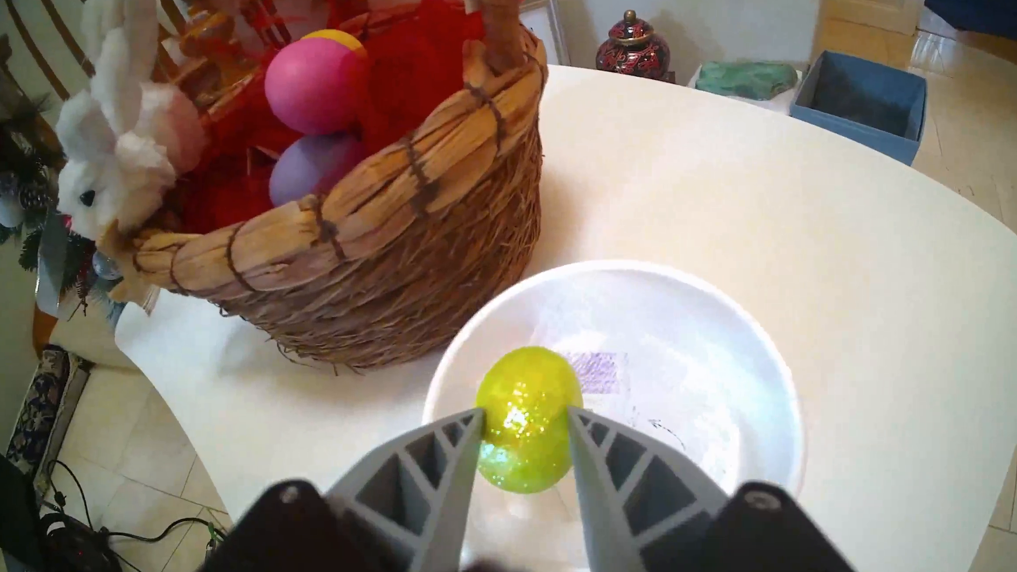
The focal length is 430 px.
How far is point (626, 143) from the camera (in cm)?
32.5
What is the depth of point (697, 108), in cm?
33.2
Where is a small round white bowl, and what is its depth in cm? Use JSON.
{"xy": [754, 347], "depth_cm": 15.7}
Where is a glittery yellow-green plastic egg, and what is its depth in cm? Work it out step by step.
Position in the image: (528, 418)
Edge pixels: (512, 492), (539, 347)
Apparent span = sqrt((539 - 512)^2 + (492 - 347)^2) = 147 px
Physical span ≈ 4.4 cm
Distance from the camera = focal length * physical span / apparent span = 430 * 4.4 / 147 = 12.9 cm
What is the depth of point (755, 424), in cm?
16.3
